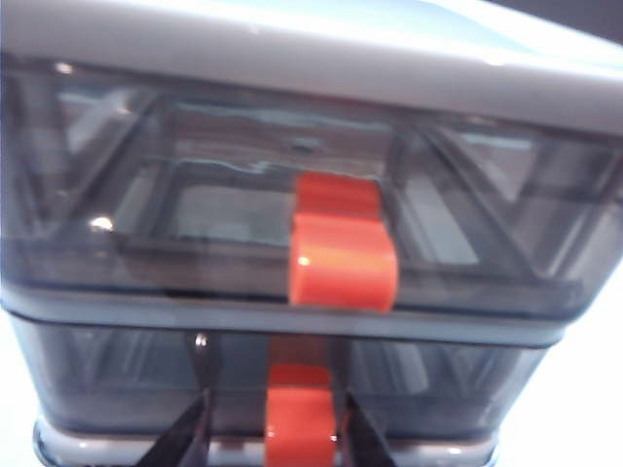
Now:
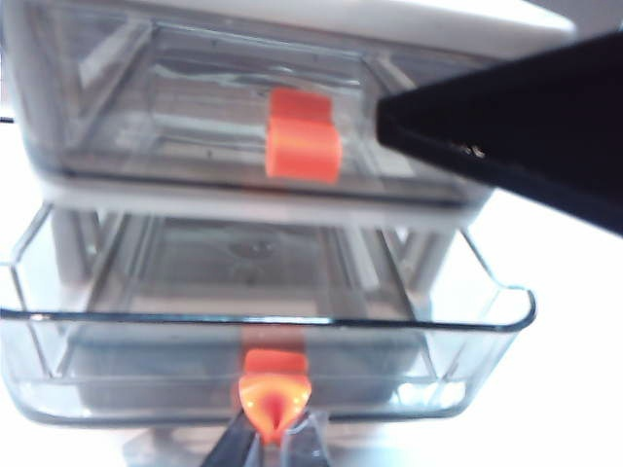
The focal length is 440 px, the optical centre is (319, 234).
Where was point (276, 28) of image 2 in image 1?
[309, 101]
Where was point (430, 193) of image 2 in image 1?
[510, 302]
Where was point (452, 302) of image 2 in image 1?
hidden
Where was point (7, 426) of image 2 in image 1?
out of view
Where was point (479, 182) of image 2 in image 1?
moved
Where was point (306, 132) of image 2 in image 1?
[345, 240]
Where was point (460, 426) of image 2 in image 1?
out of view
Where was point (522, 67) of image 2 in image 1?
moved
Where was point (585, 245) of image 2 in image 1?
out of view
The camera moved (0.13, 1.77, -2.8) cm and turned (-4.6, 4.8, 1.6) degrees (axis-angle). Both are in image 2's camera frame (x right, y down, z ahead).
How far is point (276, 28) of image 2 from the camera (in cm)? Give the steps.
Same point in image 1: (309, 101)
Lens distortion: small
Corrected for the turn = (309, 101) rotated by (4.6, -4.8, -1.6) degrees = (267, 61)
Disparity in y = 61 − 28 = 33 px
Pixels from centre = 61 − 234 = -173 px
Depth = (focal length × move down − pixels from centre × move ahead) / disparity = (440 × 1.77 − (-173) × (-2.8)) / 33 = (778.8 − 484.4) / 33 = 294.4 / 33 = 8.9 cm
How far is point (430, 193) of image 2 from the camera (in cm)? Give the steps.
Same point in image 1: (510, 302)
Lens distortion: small
Corrected for the turn = (510, 302) rotated by (4.6, -4.8, -1.6) degrees = (467, 260)
Disparity in y = 260 − 193 = 67 px
Pixels from centre = 260 − 234 = 26 px
Depth = (focal length × move down − pixels from centre × move ahead) / disparity = (440 × 1.77 − 26 × (-2.8)) / 67 = (778.8 − (-72.8)) / 67 = 851.6 / 67 = 12.7 cm
